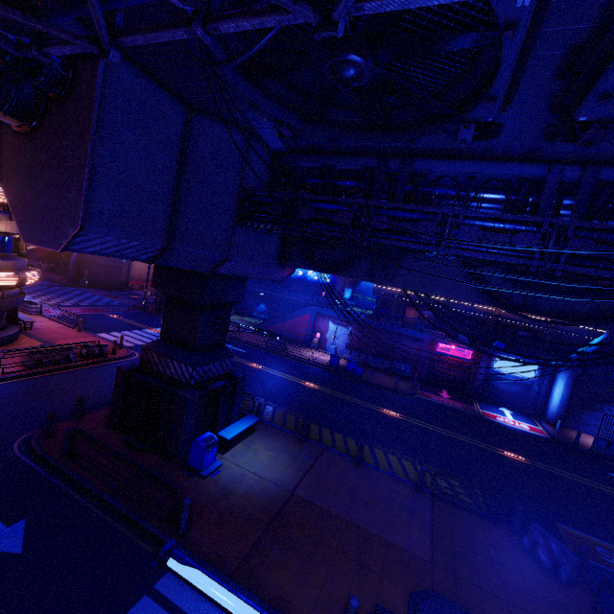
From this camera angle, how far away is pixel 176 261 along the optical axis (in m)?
11.1

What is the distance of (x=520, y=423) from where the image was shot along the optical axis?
81.8 ft

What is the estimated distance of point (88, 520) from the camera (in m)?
9.00

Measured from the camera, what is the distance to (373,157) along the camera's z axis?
1086 cm

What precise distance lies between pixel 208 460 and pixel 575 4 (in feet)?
48.5

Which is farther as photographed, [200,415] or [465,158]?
[200,415]

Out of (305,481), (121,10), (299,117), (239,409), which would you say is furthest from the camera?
(239,409)

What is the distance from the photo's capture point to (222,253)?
11273mm

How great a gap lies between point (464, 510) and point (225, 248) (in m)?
14.1

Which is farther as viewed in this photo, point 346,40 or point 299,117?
point 299,117

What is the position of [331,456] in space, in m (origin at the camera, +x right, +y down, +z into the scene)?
(1.15, 7.04, 14.48)

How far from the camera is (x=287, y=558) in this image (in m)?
8.86

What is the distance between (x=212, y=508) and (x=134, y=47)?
13284mm

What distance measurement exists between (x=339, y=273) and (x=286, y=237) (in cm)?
302

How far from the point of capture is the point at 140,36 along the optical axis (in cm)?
300

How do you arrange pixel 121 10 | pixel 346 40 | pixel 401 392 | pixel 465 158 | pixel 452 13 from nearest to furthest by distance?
pixel 121 10, pixel 452 13, pixel 346 40, pixel 465 158, pixel 401 392

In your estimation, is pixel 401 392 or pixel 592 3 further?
pixel 401 392

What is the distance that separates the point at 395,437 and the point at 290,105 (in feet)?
57.2

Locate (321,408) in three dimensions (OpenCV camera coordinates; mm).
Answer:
(973, 6620, 20078)

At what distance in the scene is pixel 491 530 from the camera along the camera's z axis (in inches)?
462

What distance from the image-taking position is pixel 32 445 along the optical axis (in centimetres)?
1126

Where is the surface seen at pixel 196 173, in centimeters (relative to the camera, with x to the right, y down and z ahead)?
(-380, -458, 1052)

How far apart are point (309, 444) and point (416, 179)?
12.7 metres
